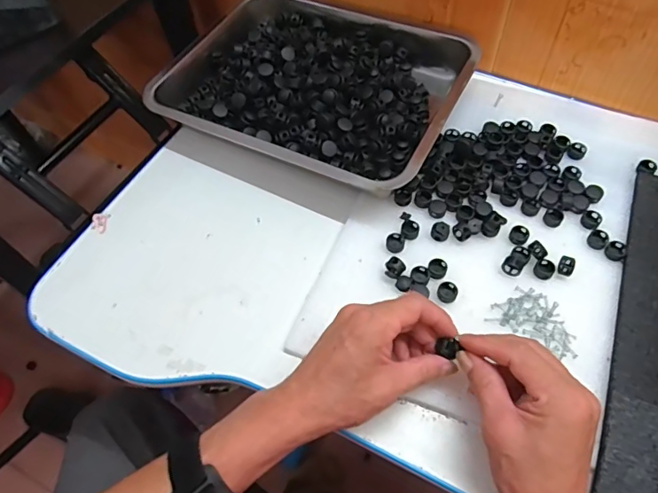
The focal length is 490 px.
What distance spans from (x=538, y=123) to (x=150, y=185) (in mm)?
420

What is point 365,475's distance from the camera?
0.964m

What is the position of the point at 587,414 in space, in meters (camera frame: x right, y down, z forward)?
(0.159, 0.103, 0.299)

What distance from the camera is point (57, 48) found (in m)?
0.488

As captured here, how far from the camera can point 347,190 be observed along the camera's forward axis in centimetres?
49.9

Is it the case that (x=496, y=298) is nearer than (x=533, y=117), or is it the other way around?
(x=496, y=298)

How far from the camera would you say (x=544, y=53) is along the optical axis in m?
0.531

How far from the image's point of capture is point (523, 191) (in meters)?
0.472

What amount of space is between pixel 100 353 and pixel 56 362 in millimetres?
849

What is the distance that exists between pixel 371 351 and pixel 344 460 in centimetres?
71.0

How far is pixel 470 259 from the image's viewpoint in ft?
1.448

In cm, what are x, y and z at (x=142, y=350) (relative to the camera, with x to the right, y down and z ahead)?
(-15.9, 8.9, 43.3)

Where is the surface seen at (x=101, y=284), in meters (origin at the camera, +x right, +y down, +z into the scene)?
(-0.211, 0.035, 0.472)

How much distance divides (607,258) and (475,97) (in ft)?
0.754

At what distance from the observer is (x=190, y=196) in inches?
20.35

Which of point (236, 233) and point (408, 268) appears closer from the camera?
point (408, 268)

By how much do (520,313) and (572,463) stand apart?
0.139 m

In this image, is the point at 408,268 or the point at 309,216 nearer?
the point at 408,268

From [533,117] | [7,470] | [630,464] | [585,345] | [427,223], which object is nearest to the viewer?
[630,464]

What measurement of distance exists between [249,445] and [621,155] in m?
0.446

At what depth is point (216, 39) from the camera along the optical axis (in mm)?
595

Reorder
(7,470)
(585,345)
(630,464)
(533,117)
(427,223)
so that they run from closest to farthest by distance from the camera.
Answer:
(630,464), (585,345), (427,223), (533,117), (7,470)

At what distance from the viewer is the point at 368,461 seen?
967 millimetres
